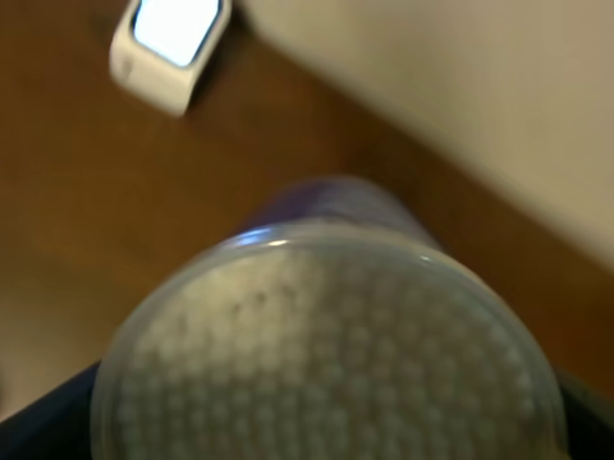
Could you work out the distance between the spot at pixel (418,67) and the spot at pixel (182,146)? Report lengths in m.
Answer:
Approx. 0.285 metres.
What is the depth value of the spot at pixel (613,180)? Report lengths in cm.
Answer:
Approx. 49.7 centimetres.
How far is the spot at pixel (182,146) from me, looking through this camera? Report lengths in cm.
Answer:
Approx. 47.4 centimetres.
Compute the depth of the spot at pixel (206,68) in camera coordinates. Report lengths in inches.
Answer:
Approx. 19.6 inches.
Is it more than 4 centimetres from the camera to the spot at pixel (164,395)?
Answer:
Yes.
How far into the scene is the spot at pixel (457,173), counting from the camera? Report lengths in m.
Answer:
Approx. 0.583 metres.
